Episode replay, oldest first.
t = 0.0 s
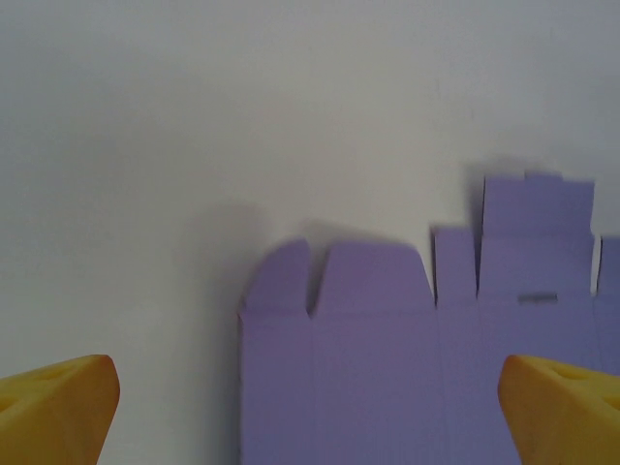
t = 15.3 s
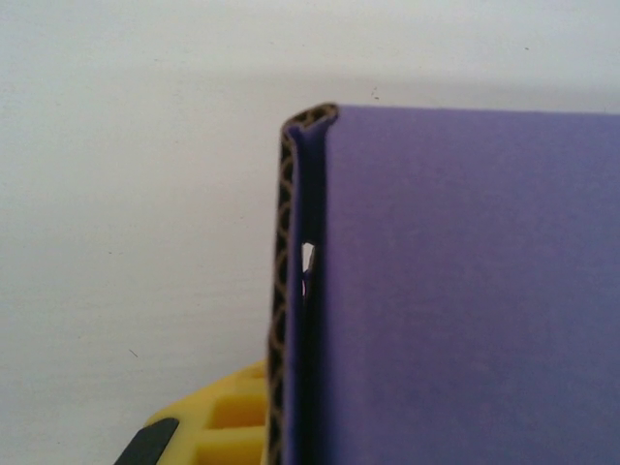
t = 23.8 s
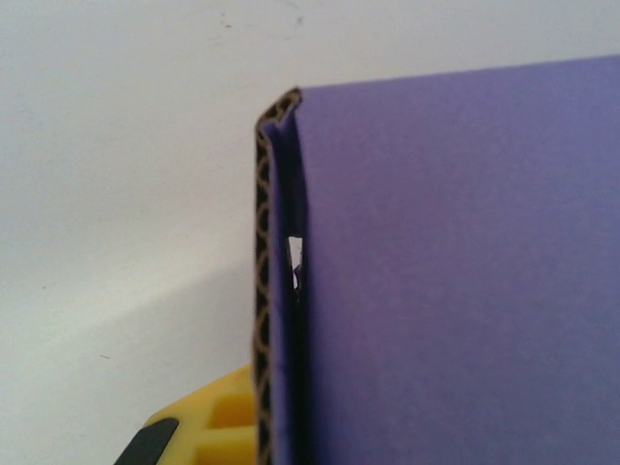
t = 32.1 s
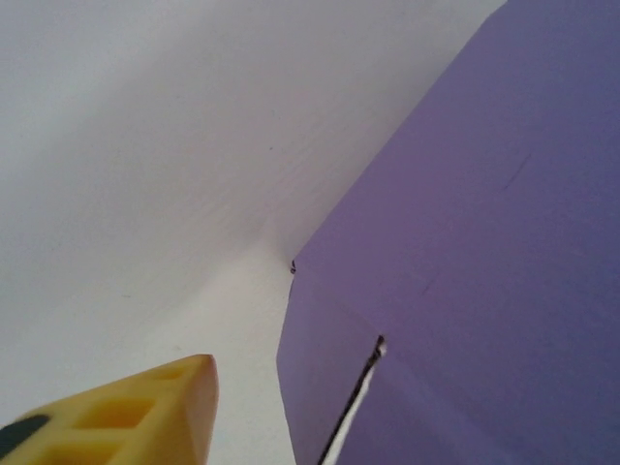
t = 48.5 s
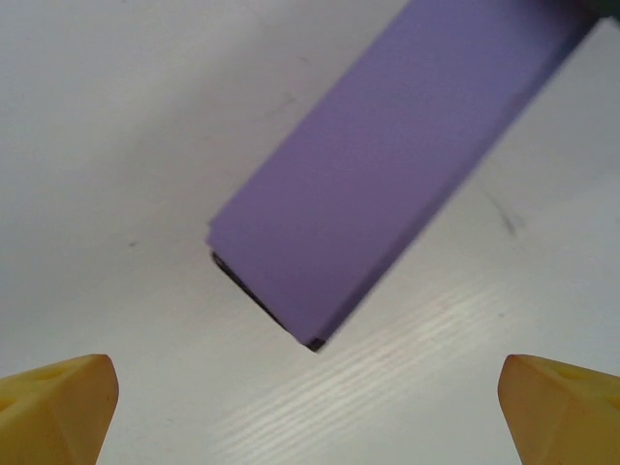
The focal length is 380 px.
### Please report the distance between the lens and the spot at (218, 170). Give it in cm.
20 cm.

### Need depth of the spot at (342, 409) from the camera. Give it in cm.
21 cm.

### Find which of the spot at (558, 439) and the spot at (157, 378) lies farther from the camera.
The spot at (157, 378).

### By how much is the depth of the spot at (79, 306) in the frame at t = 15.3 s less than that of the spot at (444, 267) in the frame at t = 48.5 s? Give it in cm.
6 cm.

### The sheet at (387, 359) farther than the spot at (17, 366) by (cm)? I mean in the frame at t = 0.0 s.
8 cm.

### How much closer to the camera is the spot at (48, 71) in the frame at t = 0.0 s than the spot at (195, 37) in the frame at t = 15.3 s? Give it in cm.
4 cm.

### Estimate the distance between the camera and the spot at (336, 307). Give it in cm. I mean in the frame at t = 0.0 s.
20 cm.

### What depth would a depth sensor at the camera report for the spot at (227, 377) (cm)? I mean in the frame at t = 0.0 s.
17 cm.

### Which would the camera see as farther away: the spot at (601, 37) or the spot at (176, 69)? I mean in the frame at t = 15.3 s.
The spot at (601, 37).

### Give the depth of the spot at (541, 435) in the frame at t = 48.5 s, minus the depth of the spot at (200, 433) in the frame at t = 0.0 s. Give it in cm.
-8 cm.

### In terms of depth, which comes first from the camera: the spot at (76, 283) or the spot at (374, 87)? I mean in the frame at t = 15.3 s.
The spot at (76, 283).

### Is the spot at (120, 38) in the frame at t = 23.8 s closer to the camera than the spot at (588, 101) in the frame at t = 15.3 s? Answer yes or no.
Yes.

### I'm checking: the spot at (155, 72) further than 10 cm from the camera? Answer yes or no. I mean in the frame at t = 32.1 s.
Yes.

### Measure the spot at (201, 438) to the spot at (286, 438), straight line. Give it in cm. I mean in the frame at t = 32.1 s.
14 cm.

